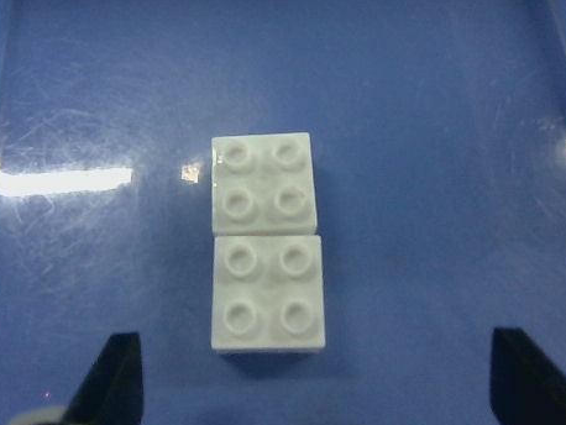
required jaw opening for the block at 266,276 = 3.2 centimetres
the block at 266,276 camera depth = 16.9 centimetres
